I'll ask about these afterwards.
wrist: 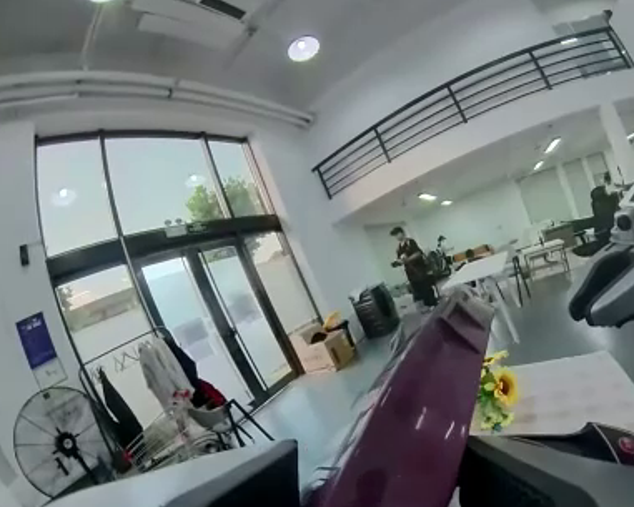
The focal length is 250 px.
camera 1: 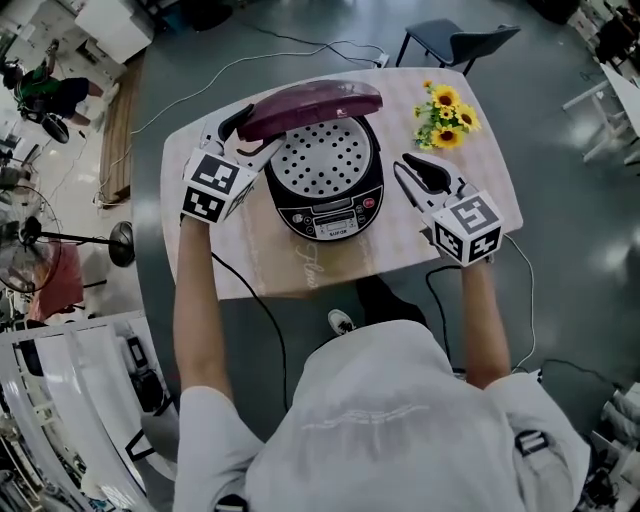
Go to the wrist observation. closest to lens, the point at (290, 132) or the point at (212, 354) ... the point at (212, 354)
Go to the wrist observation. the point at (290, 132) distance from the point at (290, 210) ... 2.10 m
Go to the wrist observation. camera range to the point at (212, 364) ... 3.10 m
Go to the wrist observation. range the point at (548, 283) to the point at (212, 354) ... 5.10 m
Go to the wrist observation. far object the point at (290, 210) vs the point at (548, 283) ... the point at (290, 210)
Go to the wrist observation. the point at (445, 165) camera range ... 4.19 m
